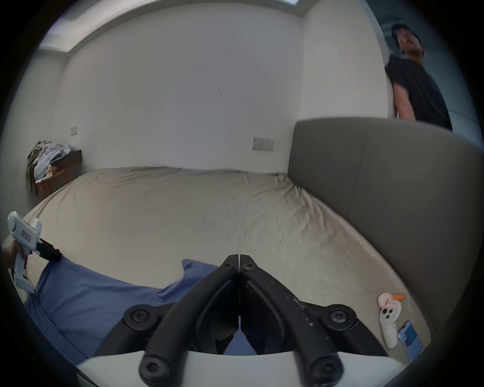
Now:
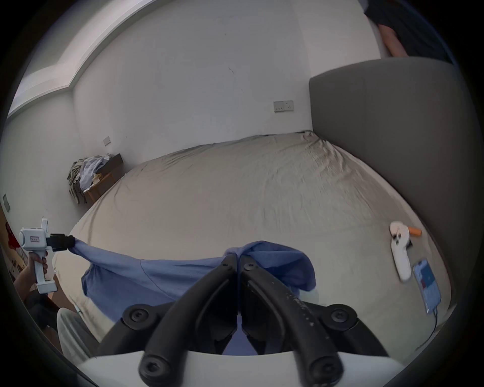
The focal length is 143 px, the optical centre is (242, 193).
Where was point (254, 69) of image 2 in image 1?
[244, 97]
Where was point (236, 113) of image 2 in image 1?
[211, 141]
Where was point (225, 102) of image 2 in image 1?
[203, 126]
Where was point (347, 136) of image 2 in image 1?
[329, 189]
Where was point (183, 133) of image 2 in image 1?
[150, 148]
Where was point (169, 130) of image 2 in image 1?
[136, 141]
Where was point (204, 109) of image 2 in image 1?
[178, 127]
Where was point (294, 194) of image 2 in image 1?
[274, 262]
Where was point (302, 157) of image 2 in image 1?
[278, 208]
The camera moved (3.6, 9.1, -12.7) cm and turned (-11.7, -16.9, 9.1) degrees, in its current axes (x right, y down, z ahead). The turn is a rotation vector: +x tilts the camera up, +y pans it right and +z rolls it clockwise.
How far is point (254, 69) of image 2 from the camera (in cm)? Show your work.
In image 1: (244, 97)
Lens distortion: too large to triangulate
Estimated depth ≈ 89.4 cm
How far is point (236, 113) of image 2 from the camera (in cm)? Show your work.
In image 1: (211, 141)
Lens distortion: too large to triangulate
Estimated depth ≈ 113.7 cm
